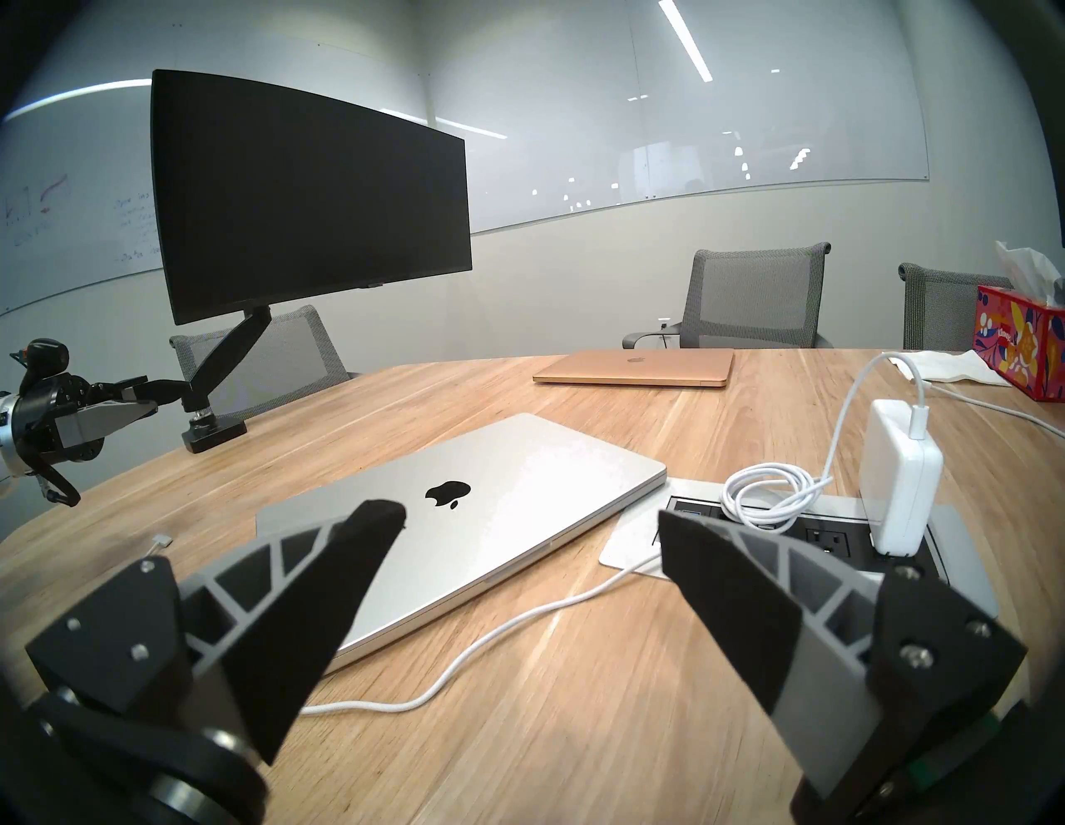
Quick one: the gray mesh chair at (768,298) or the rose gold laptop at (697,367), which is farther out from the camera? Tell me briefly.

Probably the gray mesh chair.

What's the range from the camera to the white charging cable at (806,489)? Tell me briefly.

About 9.8 inches from the camera.

